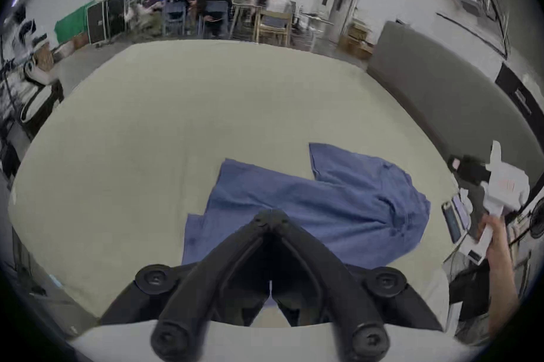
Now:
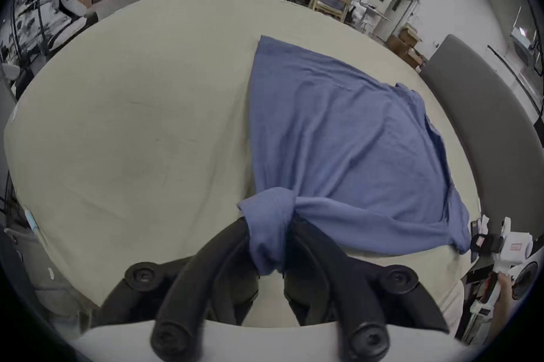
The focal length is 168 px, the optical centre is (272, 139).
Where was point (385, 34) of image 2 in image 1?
[334, 36]
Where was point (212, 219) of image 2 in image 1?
[169, 260]
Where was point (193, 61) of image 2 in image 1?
[139, 146]
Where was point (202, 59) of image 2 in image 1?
[145, 143]
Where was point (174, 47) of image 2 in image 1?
[124, 134]
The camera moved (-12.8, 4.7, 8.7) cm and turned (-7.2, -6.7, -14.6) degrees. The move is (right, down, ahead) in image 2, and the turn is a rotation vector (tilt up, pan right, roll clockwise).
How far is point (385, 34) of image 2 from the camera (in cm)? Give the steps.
In image 1: (334, 36)
Lens distortion: too large to triangulate
Estimated depth ~ 445.1 cm
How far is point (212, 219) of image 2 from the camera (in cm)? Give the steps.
In image 1: (169, 260)
Lens distortion: too large to triangulate
Estimated depth ~ 15.4 cm
